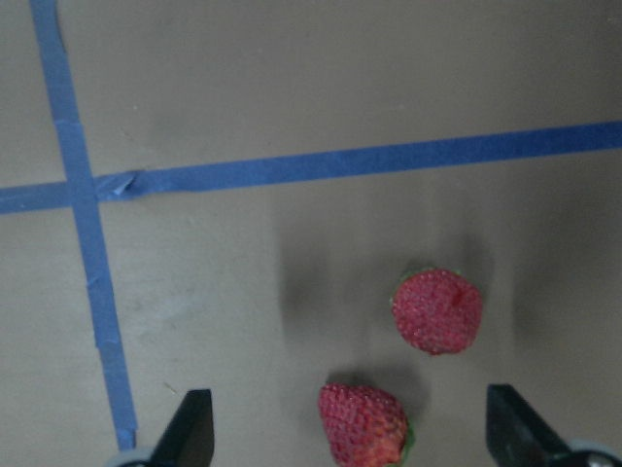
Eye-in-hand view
Lining up the fingers on the strawberry @ (367, 430) means moving them 0.3 inches right and 0.5 inches down.
